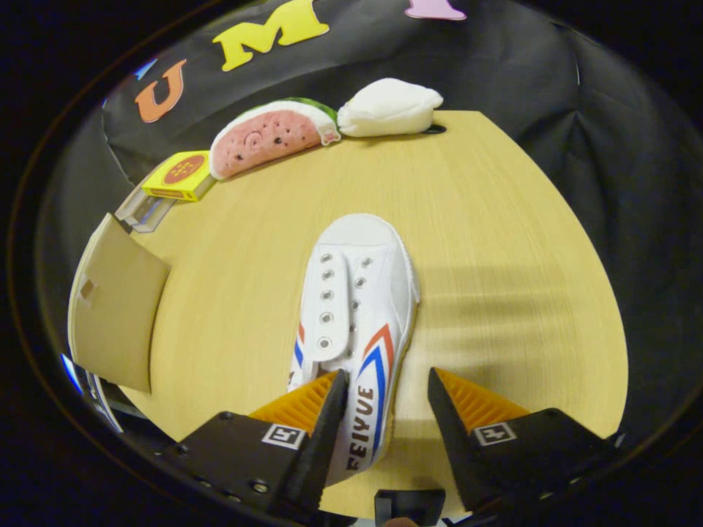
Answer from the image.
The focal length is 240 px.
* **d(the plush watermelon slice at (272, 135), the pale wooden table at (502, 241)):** 427 millimeters
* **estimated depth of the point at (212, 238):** 341 millimeters
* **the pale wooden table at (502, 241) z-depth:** 178 millimeters
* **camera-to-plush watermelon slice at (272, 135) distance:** 363 millimeters
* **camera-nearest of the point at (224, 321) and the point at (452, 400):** The point at (452, 400)
